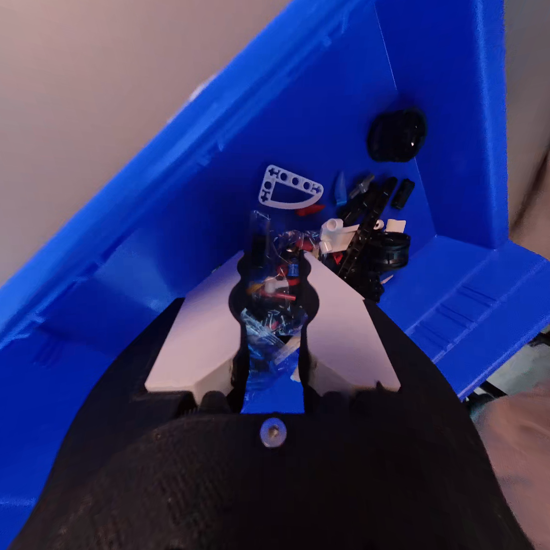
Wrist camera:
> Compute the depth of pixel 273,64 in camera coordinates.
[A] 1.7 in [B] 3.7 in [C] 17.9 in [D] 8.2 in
A
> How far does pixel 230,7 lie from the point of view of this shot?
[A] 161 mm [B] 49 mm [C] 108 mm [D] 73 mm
C
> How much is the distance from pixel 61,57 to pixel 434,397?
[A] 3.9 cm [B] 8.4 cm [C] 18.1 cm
C
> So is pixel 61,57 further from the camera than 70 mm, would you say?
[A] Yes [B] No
A
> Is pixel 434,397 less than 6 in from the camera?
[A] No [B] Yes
B
